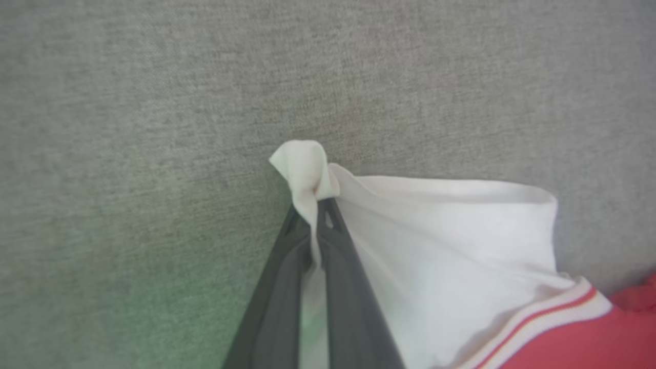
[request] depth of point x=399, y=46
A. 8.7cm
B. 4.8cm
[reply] A
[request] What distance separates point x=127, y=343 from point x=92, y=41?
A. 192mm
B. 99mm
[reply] B
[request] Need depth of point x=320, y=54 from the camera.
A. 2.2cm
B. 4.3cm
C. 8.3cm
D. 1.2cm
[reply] C
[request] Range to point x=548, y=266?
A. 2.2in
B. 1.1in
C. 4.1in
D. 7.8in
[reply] C
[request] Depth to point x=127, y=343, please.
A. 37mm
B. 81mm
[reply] B
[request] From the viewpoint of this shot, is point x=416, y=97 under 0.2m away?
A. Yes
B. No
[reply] A
